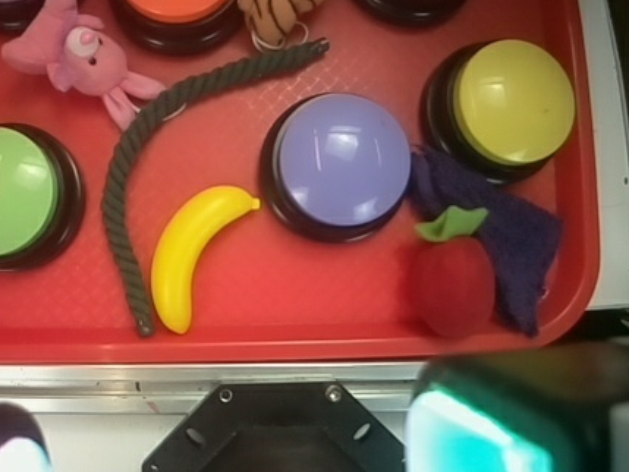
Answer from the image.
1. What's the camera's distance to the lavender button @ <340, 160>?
0.267 metres
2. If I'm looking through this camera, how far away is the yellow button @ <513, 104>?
0.293 metres
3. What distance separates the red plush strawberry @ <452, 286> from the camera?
0.268 metres
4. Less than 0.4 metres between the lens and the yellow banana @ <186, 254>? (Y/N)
Y
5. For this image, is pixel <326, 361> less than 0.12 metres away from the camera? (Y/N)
N
